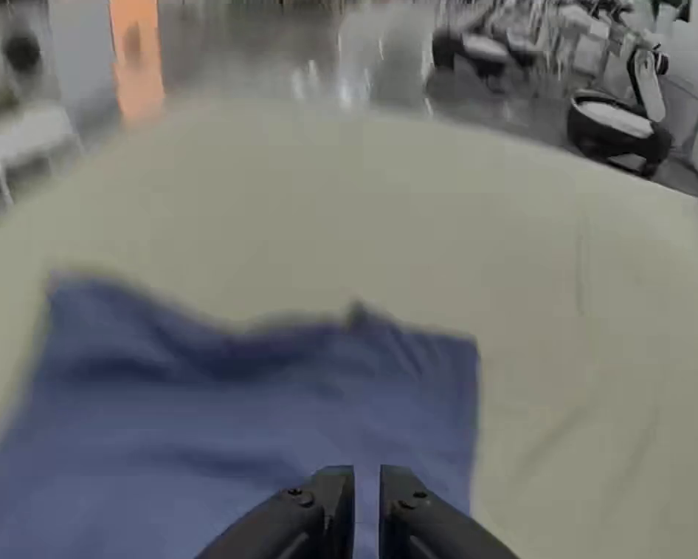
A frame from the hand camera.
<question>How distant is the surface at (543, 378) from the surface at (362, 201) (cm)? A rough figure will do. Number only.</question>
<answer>39</answer>
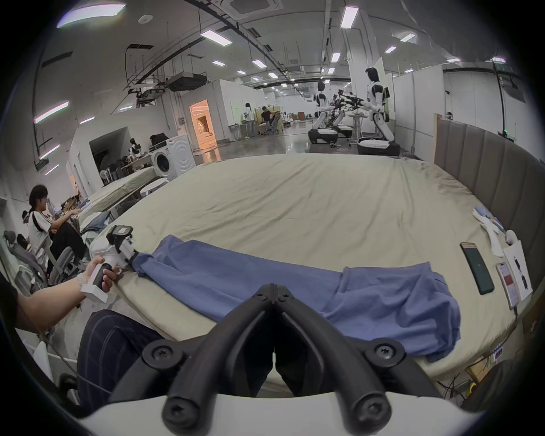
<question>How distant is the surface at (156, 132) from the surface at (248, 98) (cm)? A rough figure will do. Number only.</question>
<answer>475</answer>
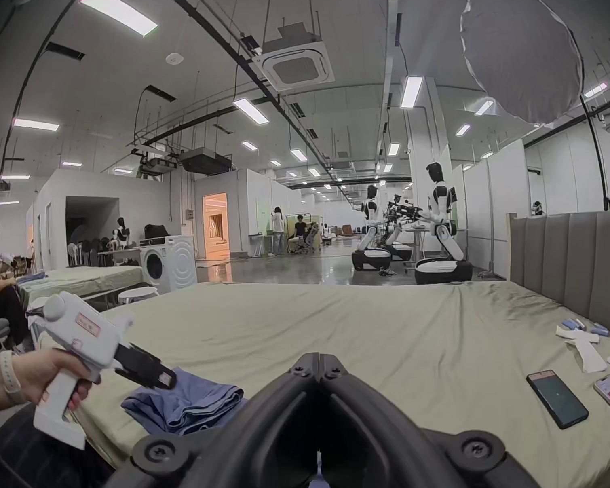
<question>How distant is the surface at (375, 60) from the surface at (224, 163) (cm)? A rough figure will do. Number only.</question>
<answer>579</answer>
